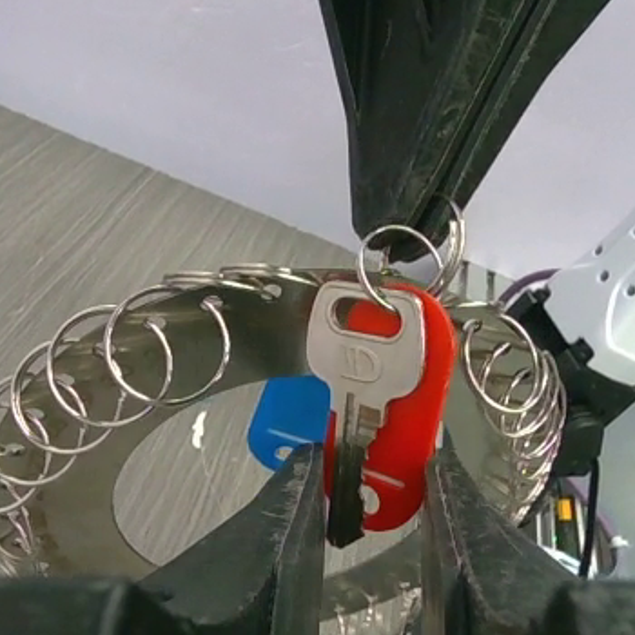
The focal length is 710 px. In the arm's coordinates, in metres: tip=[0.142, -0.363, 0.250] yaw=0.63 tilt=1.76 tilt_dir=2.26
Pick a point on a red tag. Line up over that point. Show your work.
Red tag: at (403, 445)
Going straight down, the gripper lands at: (367, 461)
Error right in the picture ~ 0.002 m
Error up in the picture ~ -0.011 m (measured parallel to the ground, though from here the point appears above the landing spot)
Picture right, in the arm's axes = (cos(yaw), sin(yaw)) = (cos(0.63), sin(0.63)) = (0.808, 0.589)
Picture up, in the arm's axes = (-sin(yaw), cos(yaw)) = (-0.589, 0.808)
Move = error right * picture right + error up * picture up = 0.002 * (0.808, 0.589) + (-0.011) * (-0.589, 0.808) = (0.008, -0.008) m
Goal = tip + move = (0.142, -0.363) + (0.008, -0.008) = (0.150, -0.371) m
Distance to move = sqrt(0.008**2 + (-0.008)**2) = 0.011 m
Lined up to begin with (within 0.02 m)? 0.011 < 0.02, so yes
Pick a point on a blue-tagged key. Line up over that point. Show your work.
Blue-tagged key: at (291, 418)
Going straight down, the gripper lands at: (367, 461)
Error right in the picture ~ -0.016 m
Error up in the picture ~ 0.018 m
Picture right, in the arm's axes = (cos(yaw), sin(yaw)) = (cos(0.63), sin(0.63)) = (0.808, 0.589)
Picture up, in the arm's axes = (-sin(yaw), cos(yaw)) = (-0.589, 0.808)
Move = error right * picture right + error up * picture up = -0.016 * (0.808, 0.589) + 0.018 * (-0.589, 0.808) = (-0.024, 0.005) m
Goal = tip + move = (0.142, -0.363) + (-0.024, 0.005) = (0.118, -0.358) m
Distance to move = sqrt((-0.024)**2 + 0.005**2) = 0.025 m
Lined up to begin with (within 0.02 m)? 0.025 >= 0.02, so no
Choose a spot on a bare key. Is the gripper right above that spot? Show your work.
Bare key: at (367, 369)
Going straight down, the gripper lands at: (367, 461)
Error right in the picture ~ -0.008 m
Error up in the picture ~ -0.003 m
Picture right, in the arm's axes = (cos(yaw), sin(yaw)) = (cos(0.63), sin(0.63)) = (0.808, 0.589)
Picture up, in the arm's axes = (-sin(yaw), cos(yaw)) = (-0.589, 0.808)
Move = error right * picture right + error up * picture up = -0.008 * (0.808, 0.589) + (-0.003) * (-0.589, 0.808) = (-0.005, -0.007) m
Goal = tip + move = (0.142, -0.363) + (-0.005, -0.007) = (0.137, -0.370) m
Distance to move = sqrt((-0.005)**2 + (-0.007)**2) = 0.009 m
Lined up (within 0.02 m)? 0.009 < 0.02, so yes
